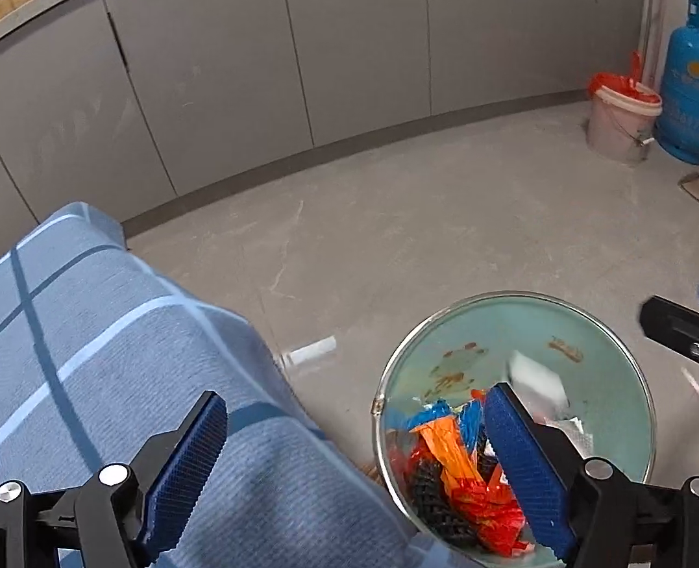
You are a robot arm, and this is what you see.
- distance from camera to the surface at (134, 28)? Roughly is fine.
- 0.70m
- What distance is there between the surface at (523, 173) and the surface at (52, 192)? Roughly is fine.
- 1.36m
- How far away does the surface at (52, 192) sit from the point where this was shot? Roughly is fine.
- 0.86m
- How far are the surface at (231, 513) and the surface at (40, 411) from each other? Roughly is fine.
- 0.14m
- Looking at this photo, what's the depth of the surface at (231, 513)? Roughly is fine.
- 0.14m
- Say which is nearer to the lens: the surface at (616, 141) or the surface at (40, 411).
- the surface at (40, 411)
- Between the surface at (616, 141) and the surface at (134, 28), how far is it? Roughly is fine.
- 1.44m
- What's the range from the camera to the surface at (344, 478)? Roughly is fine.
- 0.16m
